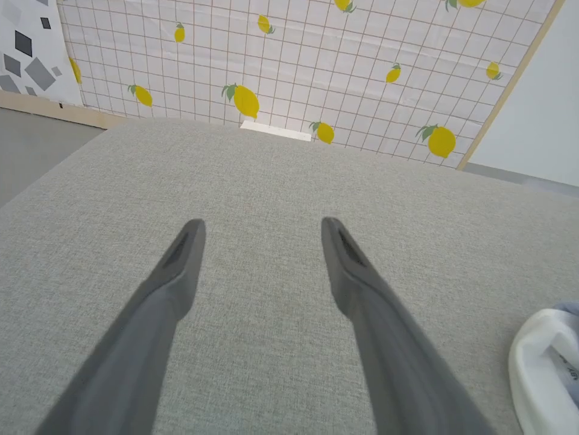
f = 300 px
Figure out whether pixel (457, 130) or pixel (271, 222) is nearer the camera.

pixel (271, 222)

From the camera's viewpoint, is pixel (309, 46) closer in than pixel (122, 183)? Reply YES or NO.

NO

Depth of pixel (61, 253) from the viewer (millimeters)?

207

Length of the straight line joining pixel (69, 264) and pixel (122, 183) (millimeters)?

106

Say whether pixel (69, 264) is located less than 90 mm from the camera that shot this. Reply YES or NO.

NO

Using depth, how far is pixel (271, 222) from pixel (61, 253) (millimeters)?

173

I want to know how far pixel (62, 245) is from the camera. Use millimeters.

213

